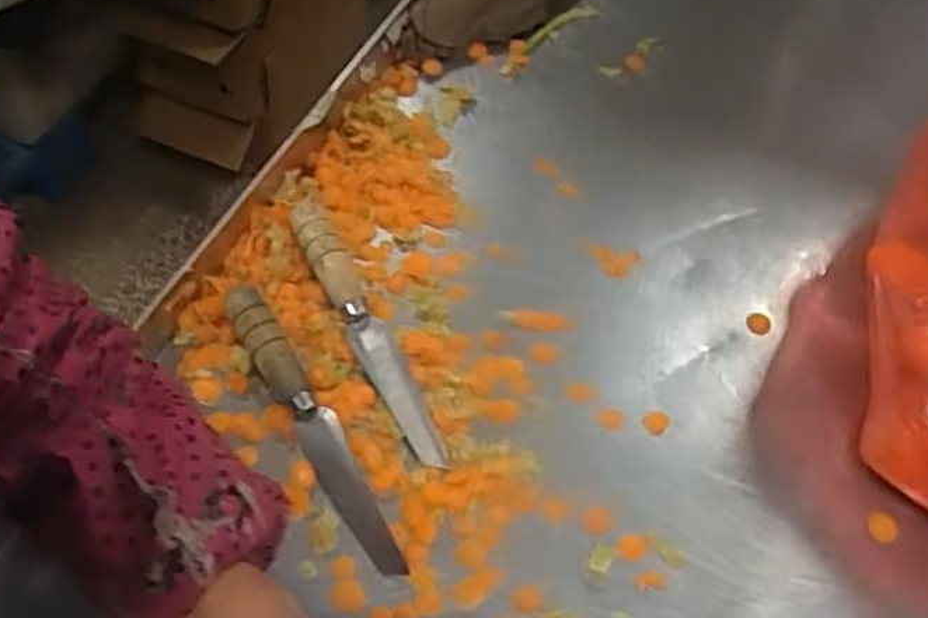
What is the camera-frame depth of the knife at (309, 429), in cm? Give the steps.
Edge pixels: (234, 288), (401, 579)
True size across the line of sight ~ 20.2 cm
Apparent size = sqrt((401 - 234)**2 + (579 - 288)**2) = 336 px
Focal length ~ 880 px
Distance = focal length * true size / apparent size = 880 * 20.2 / 336 = 52.9 cm
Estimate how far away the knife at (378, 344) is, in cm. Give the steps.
Edge pixels: (294, 189), (438, 470)
True size across the line of sight ~ 20.3 cm
Apparent size = sqrt((438 - 294)**2 + (470 - 189)**2) = 316 px
Distance = focal length * true size / apparent size = 880 * 20.3 / 316 = 56.5 cm
